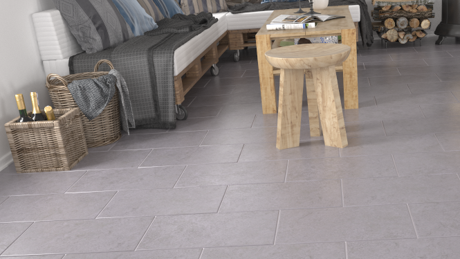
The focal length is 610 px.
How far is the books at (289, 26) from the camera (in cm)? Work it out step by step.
Opposite edges: (266, 26), (315, 25)
Actual span ≈ 31.4 cm
Apparent span = √((315 - 266)² + (26 - 25)²) = 49 px
Depth = focal length × actual span / apparent span = 610 × 31.4 / 49 = 390.9 cm
